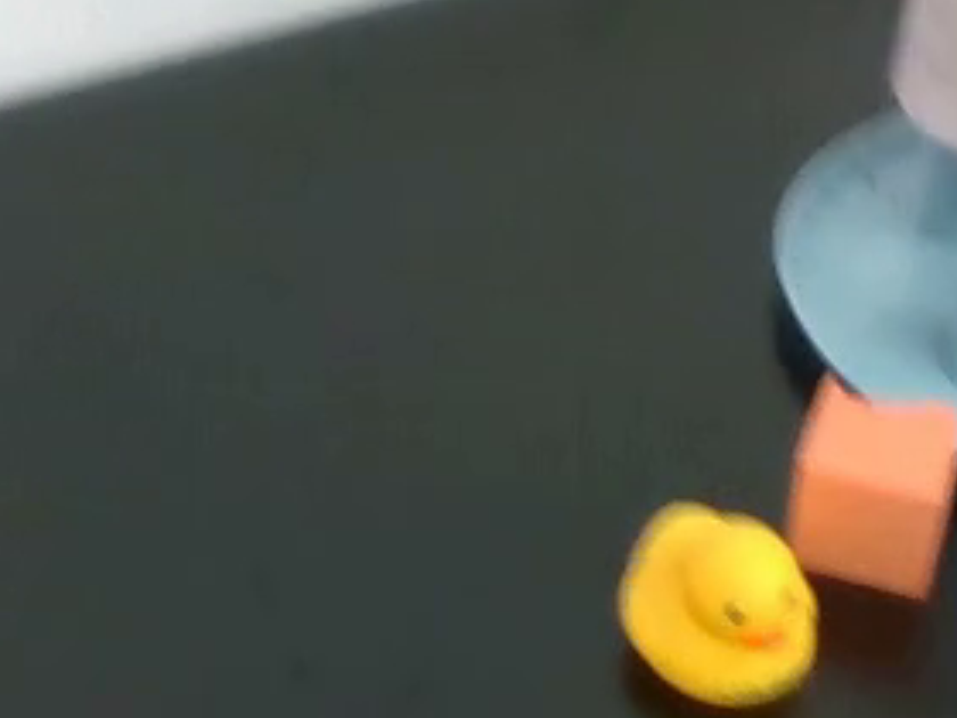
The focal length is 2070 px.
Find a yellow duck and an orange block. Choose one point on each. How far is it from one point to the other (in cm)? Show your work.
Yellow duck: pixel (712, 596), depth: about 49.4 cm
Orange block: pixel (873, 466), depth: about 52.6 cm
Gap across the image: about 5.3 cm
Depth gap = 52.6 - 49.4 = 3.2 cm
Distance = sqrt(gap across the image^2 + depth gap^2) = sqrt(5.3^2 + 3.2^2) = 6.2 cm
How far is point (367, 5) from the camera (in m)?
0.765
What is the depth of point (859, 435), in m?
0.535
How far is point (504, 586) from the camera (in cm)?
53.2
